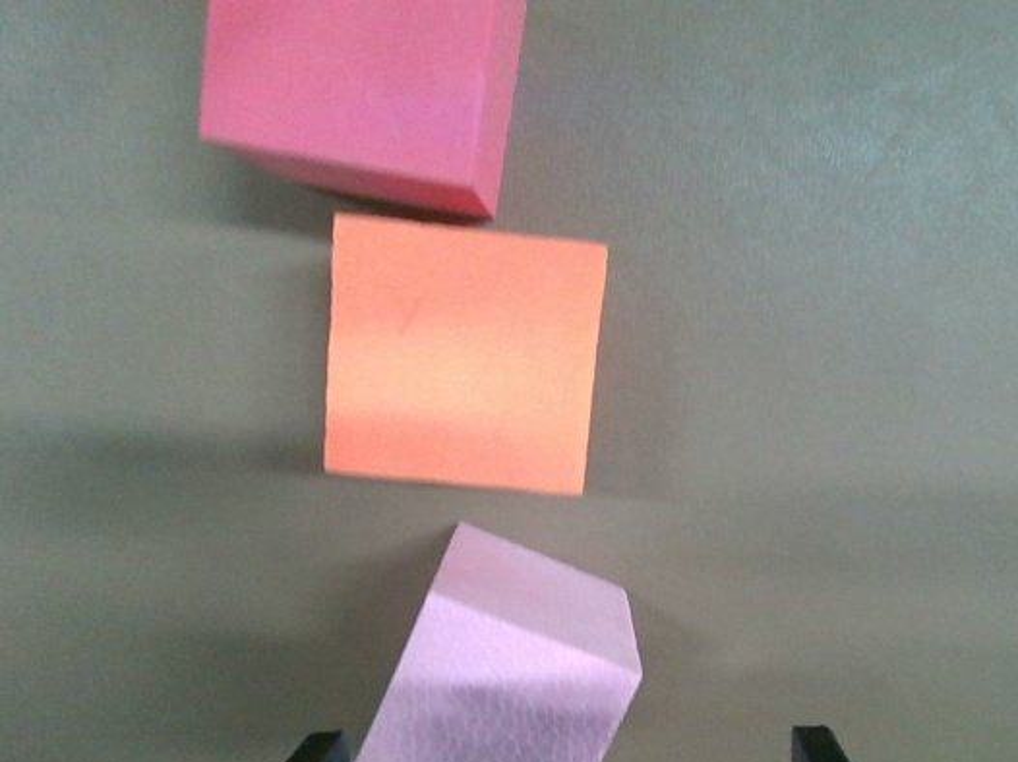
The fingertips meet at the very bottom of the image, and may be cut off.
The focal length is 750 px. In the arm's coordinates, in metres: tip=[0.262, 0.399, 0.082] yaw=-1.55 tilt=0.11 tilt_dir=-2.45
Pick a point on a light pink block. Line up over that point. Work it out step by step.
Light pink block: pixel (498, 693)
Where the gripper would land: (573, 680)
Gap right in the image ≈ -0.019 m
Gap up in the image ≈ -0.003 m
Image right, in the arm's axes = (cos(yaw), sin(yaw)) = (cos(-1.55), sin(-1.55)) = (0.021, -1.000)
Image up, in the arm's axes = (-sin(yaw), cos(yaw)) = (1.000, 0.021)
Move = gap right × image right + gap up × image up = -0.019 × (0.021, -1.000) + (-0.003) × (1.000, 0.021) = (-0.003, 0.019) m
Goal = tip + move = (0.262, 0.399) + (-0.003, 0.019) = (0.259, 0.418) m
Distance to move = √((-0.003)² + 0.019²) = 0.019 m
Already lined up (within 0.02 m)? 0.019 < 0.02, so yes
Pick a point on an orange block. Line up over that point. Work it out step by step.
Orange block: pixel (463, 354)
Where the gripper would land: (573, 680)
Gap right in the image ≈ -0.023 m
Gap up in the image ≈ 0.082 m
Image right, in the arm's axes = (cos(yaw), sin(yaw)) = (cos(-1.55), sin(-1.55)) = (0.021, -1.000)
Image up, in the arm's axes = (-sin(yaw), cos(yaw)) = (1.000, 0.021)
Move = gap right × image right + gap up × image up = -0.023 × (0.021, -1.000) + 0.082 × (1.000, 0.021) = (0.082, 0.025) m
Goal = tip + move = (0.262, 0.399) + (0.082, 0.025) = (0.344, 0.424) m
Distance to move = √(0.082² + 0.025²) = 0.086 m
Already lined up (within 0.02 m)? 0.086 ≥ 0.02, so no
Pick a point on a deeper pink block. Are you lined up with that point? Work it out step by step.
Deeper pink block: pixel (362, 99)
Where the gripper would land: (573, 680)
Gap right in the image ≈ -0.042 m
Gap up in the image ≈ 0.137 m
Image right, in the arm's axes = (cos(yaw), sin(yaw)) = (cos(-1.55), sin(-1.55)) = (0.021, -1.000)
Image up, in the arm's axes = (-sin(yaw), cos(yaw)) = (1.000, 0.021)
Move = gap right × image right + gap up × image up = -0.042 × (0.021, -1.000) + 0.137 × (1.000, 0.021) = (0.136, 0.045) m
Goal = tip + move = (0.262, 0.399) + (0.136, 0.045) = (0.398, 0.444) m
Distance to move = √(0.136² + 0.045²) = 0.143 m
Lined up (within 0.02 m)? 0.143 ≥ 0.02, so no
